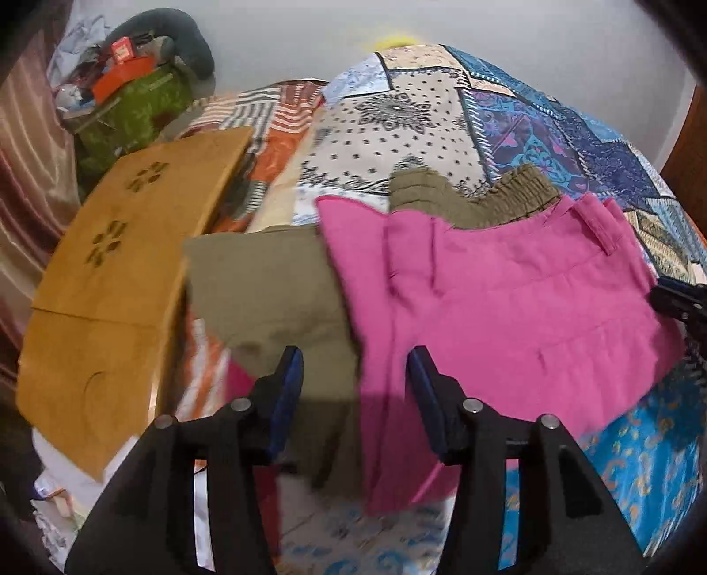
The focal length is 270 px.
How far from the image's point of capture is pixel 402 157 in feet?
0.813

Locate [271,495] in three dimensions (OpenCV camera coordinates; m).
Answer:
(-0.039, 0.099, 0.095)

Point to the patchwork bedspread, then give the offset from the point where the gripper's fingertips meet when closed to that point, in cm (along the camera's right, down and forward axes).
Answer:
(553,133), offset (31.0, -27.2, 15.7)

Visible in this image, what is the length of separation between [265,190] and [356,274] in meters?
0.336

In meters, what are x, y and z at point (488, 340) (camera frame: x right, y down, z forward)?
(0.066, 0.027, 0.121)

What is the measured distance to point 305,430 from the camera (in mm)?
105

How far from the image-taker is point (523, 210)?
20.1 cm

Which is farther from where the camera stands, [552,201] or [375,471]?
[552,201]

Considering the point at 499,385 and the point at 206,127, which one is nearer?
the point at 499,385

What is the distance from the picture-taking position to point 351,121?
277 millimetres

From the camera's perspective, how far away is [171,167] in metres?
0.304

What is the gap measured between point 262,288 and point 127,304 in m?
0.183

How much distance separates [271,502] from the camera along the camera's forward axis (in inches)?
3.70

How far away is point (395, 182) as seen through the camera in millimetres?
207

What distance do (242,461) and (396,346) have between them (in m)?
0.079

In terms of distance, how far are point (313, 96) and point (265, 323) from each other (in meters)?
0.594

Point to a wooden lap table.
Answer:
[111, 274]

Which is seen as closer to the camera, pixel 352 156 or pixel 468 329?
pixel 468 329

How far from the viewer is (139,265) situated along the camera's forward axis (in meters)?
0.211
